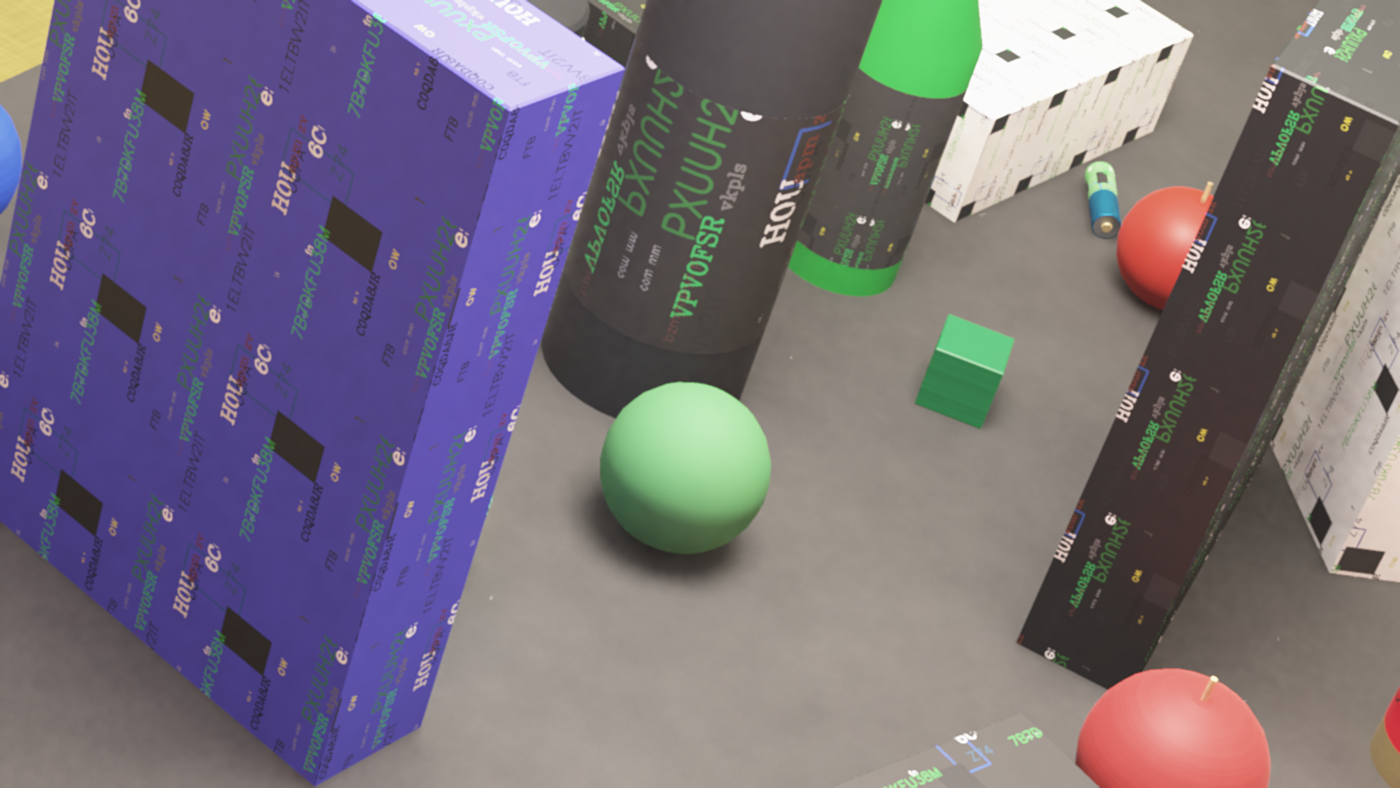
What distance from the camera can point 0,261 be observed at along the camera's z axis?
1.294m

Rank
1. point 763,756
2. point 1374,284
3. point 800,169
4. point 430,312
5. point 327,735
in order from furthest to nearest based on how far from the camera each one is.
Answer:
point 1374,284 > point 800,169 > point 763,756 > point 327,735 > point 430,312

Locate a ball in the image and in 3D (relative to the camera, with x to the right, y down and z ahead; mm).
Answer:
(685, 468), at (-6, 28, 1220)

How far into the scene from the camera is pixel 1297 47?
3.751 ft

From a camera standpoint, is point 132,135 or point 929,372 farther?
point 929,372

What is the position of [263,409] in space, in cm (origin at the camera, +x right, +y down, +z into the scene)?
(-14.3, 0.5, 105.6)

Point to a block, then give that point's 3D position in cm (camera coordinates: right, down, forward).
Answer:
(964,371), at (11.4, -1.0, 138.2)

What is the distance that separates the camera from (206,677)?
1119 mm

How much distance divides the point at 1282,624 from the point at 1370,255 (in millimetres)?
168

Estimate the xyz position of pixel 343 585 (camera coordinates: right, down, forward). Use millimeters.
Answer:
(-117, 63, 1059)

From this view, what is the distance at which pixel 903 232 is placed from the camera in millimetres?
1443

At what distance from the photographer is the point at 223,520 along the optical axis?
108.7cm

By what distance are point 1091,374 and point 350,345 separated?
523 millimetres

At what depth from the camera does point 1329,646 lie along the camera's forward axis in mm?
1338

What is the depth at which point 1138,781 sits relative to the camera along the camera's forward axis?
1159mm

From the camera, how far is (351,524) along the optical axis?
3.435 feet

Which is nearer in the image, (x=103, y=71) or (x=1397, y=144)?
(x=103, y=71)

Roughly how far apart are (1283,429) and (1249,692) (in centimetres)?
18.2

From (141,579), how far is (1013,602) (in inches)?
14.47
